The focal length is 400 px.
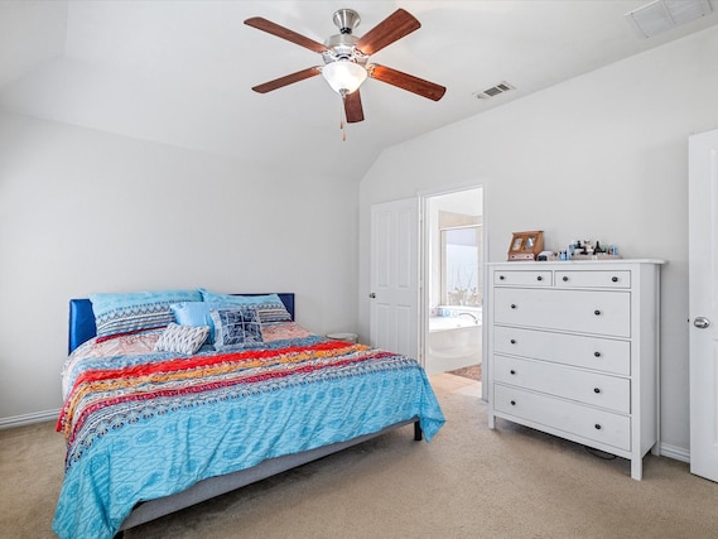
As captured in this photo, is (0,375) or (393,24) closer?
(393,24)

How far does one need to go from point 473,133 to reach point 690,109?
1718mm

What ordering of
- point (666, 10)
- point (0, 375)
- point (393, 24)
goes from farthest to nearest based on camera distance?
point (0, 375), point (666, 10), point (393, 24)

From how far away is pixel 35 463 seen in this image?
8.39ft

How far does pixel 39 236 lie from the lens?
328 cm

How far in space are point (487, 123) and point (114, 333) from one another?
3.71 meters

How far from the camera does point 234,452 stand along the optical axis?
192 centimetres

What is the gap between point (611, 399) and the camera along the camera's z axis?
2430mm

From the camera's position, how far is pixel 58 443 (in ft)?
9.40

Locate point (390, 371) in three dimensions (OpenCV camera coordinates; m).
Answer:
(0.21, 0.67, 2.60)

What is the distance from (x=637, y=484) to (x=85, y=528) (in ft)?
9.02

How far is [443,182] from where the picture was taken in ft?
13.7

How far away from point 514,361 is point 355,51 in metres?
2.35

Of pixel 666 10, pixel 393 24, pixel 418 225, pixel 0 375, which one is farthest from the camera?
pixel 418 225

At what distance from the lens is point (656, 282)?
261 cm

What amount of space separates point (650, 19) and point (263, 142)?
3313mm

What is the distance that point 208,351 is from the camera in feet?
9.78

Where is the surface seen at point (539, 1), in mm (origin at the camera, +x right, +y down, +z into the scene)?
(1031, -1528, 2257)

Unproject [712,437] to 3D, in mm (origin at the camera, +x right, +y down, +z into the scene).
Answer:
(2057, 977, 2270)

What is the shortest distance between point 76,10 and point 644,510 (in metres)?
4.19

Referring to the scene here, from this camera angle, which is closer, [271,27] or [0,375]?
[271,27]

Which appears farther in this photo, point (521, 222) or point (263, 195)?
point (263, 195)

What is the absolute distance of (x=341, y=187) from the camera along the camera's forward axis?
515 cm
